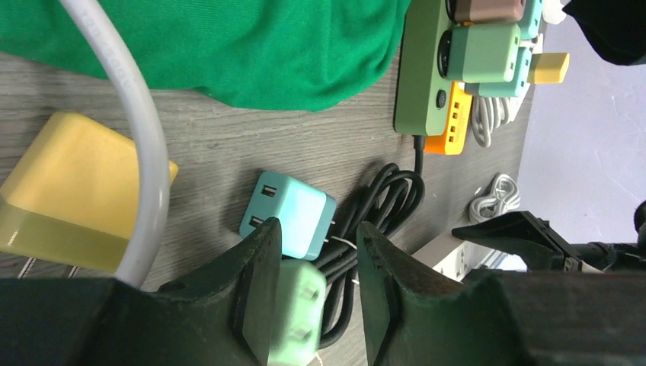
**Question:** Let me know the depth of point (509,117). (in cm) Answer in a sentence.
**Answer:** Seen from the camera, point (509,117) lies at a depth of 45.4 cm.

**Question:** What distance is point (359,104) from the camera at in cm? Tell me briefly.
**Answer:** The photo places point (359,104) at a depth of 24.1 cm.

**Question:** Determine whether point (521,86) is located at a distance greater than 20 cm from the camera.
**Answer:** Yes

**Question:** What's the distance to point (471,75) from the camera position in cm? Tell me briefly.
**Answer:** The scene depth at point (471,75) is 25.3 cm.

